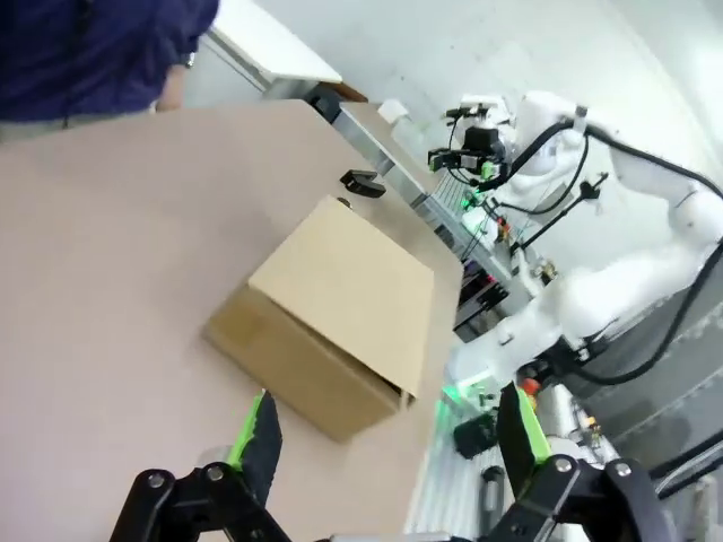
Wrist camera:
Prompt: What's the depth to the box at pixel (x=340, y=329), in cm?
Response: 36.0 cm

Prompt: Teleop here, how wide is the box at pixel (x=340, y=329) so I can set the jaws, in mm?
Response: 182 mm

